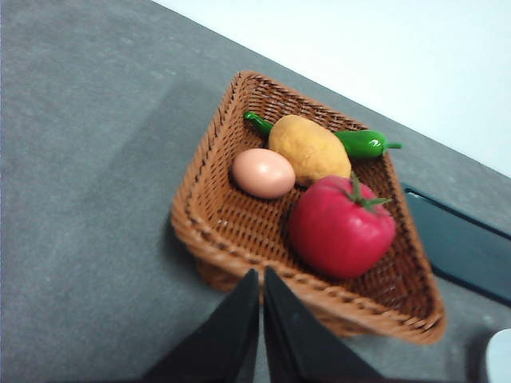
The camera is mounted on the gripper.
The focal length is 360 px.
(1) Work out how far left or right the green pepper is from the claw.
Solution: Right: 11.1cm.
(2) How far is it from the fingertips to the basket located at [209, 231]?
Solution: 8.9cm.
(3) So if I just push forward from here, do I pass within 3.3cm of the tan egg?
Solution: Yes.
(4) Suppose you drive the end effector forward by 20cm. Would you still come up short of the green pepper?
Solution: Yes.
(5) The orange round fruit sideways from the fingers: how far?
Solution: Right: 4.4cm.
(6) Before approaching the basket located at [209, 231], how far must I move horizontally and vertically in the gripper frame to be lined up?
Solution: Left: 3.1cm and down: 2.3cm.
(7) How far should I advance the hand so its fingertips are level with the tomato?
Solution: 12.6cm.
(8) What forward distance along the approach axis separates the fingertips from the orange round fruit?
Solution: 23.2cm.
